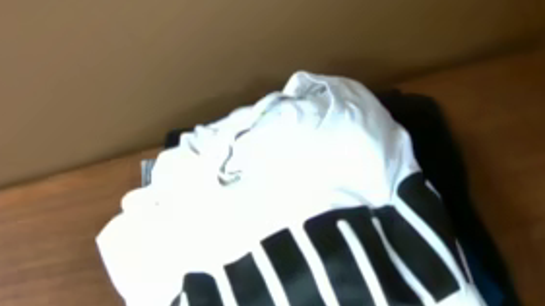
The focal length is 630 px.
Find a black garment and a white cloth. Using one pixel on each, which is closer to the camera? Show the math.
Black garment: at (414, 111), depth ~ 59.4 cm
White cloth: at (301, 157), depth ~ 45.0 cm
Comparison: 45.0 < 59.4
Closer to the camera: white cloth
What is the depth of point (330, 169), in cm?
44.4
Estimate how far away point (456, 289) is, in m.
0.39
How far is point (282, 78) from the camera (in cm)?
59.8
